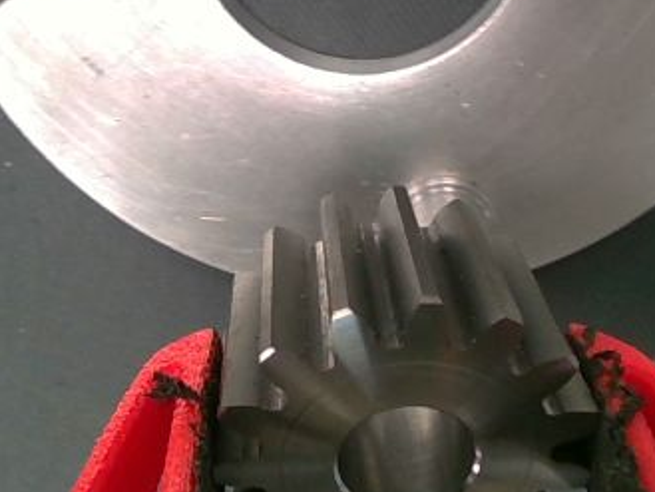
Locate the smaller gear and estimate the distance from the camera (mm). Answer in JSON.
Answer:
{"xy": [407, 449], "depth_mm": 88}

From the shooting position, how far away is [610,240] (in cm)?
14.5

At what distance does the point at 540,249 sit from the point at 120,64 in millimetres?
82

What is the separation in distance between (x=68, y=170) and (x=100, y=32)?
1.09 inches

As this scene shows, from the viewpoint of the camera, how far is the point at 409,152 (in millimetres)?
132

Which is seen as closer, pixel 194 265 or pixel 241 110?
pixel 241 110

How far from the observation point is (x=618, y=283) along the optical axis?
5.94 inches

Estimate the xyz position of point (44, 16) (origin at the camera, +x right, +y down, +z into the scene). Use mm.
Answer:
(-47, -38, 122)

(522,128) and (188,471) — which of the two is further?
(522,128)

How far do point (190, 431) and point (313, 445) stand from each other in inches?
0.55

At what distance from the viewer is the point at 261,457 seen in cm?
8.6

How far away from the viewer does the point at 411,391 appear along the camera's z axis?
0.082 meters

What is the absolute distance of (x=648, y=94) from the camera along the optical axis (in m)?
0.124

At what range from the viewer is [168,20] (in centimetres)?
12.2

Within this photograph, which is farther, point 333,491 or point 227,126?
point 227,126

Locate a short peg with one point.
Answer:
[446,192]

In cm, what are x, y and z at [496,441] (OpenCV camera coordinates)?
(1.8, 2.1, 8.6)

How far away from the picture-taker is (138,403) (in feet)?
0.259
